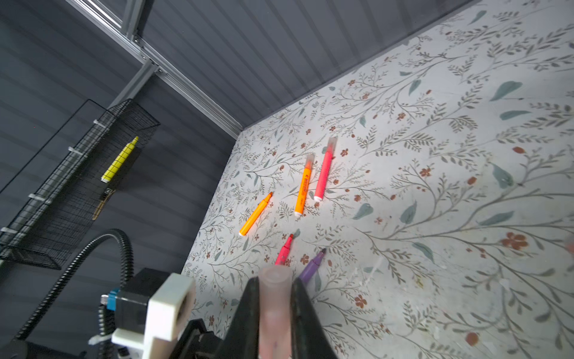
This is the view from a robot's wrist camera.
How far back from the lens is the point at column 270, row 171, in cm?
54.3
How far back from the lens is the point at column 192, row 115, in cm?
77.7
How far back from the lens is the point at column 240, row 241, in cm?
48.3
How far back from the lens is the frosted pink cap at column 275, row 310, in cm?
7.4
How far back from the lens is the point at column 79, row 74, in cm?
56.4
How far back from the lens is the point at column 170, row 298, in cm?
14.4
